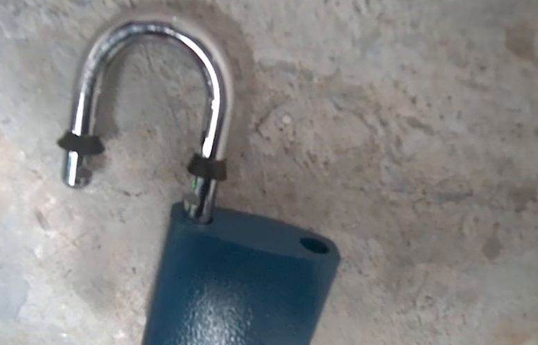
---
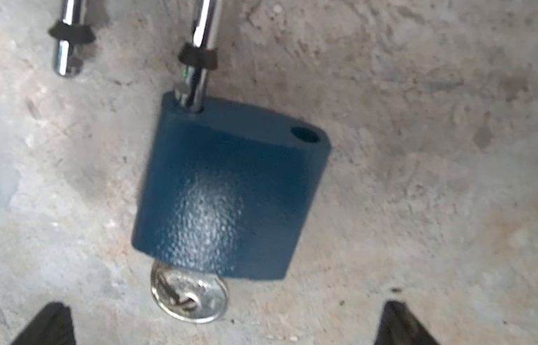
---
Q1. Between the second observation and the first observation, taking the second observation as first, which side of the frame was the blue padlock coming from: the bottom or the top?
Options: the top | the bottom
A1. the top

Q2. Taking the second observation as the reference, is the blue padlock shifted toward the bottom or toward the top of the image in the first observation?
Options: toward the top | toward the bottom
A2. toward the bottom

